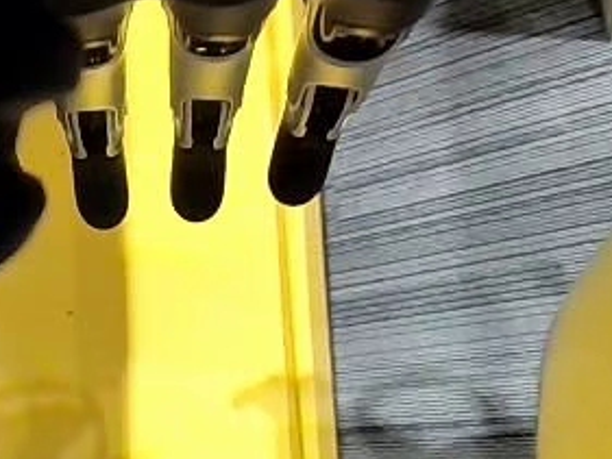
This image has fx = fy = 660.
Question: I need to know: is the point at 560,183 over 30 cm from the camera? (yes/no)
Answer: Yes

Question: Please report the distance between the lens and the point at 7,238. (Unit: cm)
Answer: Approx. 5.6 cm

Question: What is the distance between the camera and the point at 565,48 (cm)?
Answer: Approx. 66.6 cm

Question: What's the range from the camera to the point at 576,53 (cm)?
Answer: Approx. 66.2 cm

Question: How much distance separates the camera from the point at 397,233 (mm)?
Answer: Approx. 688 mm

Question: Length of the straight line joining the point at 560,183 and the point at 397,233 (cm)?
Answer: Approx. 14.1 cm

